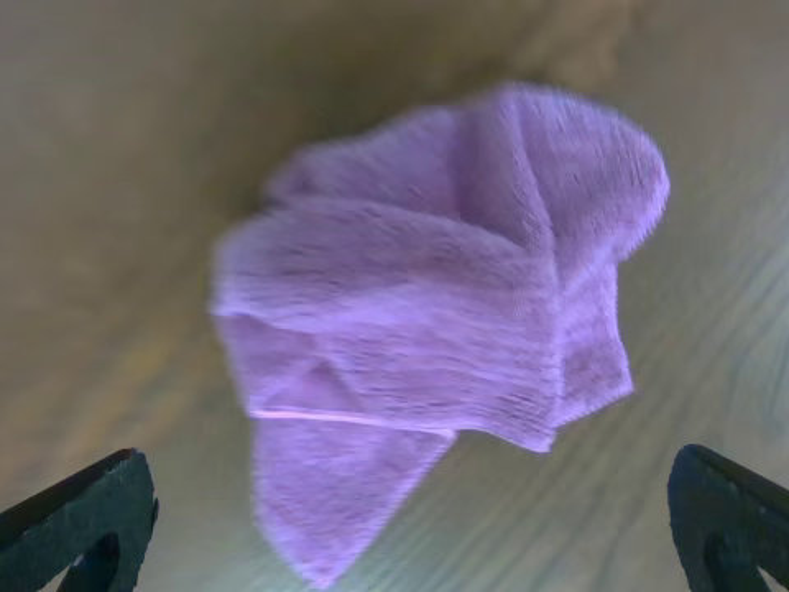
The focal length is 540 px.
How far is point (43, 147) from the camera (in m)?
0.239
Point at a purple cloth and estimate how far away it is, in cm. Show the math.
Location: (413, 305)
Opposite edges: (247, 409), (658, 155)
Apparent size = √((658 - 247)² + (409 - 155)²) = 483 px
Real size ≈ 18.6 cm
Depth = focal length × real size / apparent size = 540 × 18.6 / 483 = 20.8 cm
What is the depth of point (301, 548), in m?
0.219
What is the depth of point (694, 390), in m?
0.238
